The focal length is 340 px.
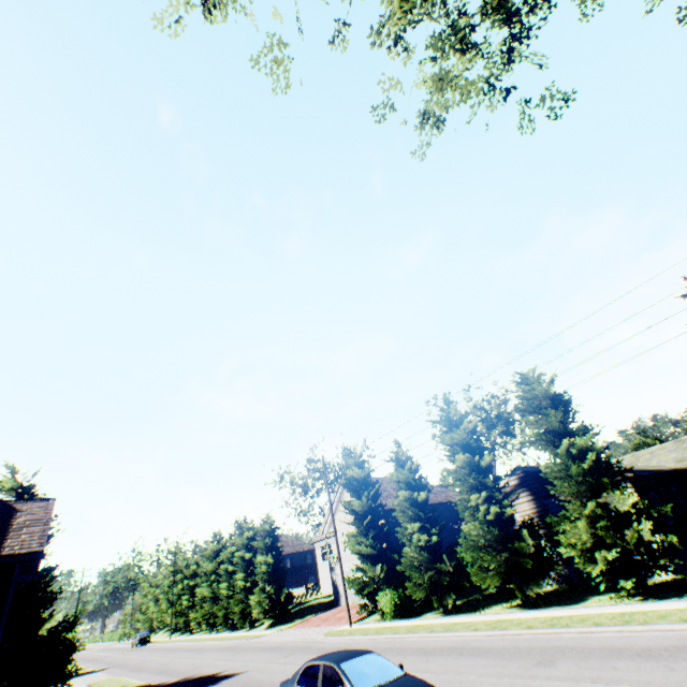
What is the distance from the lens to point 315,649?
1978cm

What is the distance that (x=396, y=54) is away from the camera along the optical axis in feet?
36.0

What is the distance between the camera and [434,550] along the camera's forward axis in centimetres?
2277

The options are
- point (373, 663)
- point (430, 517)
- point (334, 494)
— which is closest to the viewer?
point (373, 663)

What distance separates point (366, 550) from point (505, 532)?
10723 mm

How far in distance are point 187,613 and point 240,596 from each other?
75.4ft

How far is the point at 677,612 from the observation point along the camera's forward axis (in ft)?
37.3

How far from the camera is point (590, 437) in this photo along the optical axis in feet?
54.8

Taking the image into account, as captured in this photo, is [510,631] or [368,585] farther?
[368,585]

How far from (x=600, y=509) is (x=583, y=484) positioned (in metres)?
1.36

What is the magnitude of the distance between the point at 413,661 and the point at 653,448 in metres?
28.0

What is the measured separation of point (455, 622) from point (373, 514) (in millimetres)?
10393

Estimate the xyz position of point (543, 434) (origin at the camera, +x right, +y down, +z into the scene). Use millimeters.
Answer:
(10527, 4770, 18062)

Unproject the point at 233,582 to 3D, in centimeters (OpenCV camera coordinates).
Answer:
(-1305, 2833, 4075)

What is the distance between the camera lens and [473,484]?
20.4 m

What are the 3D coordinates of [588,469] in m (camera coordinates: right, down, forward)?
(11.66, 6.00, 16.33)

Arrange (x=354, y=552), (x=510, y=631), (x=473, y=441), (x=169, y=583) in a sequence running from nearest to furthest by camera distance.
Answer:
1. (x=510, y=631)
2. (x=473, y=441)
3. (x=354, y=552)
4. (x=169, y=583)

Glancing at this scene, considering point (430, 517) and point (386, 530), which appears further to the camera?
point (386, 530)

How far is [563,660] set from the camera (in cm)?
1008

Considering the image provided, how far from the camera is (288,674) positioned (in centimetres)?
1586

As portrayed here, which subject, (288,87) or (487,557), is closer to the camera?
(288,87)

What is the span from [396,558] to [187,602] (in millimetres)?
46893

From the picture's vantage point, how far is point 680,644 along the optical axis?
9305mm
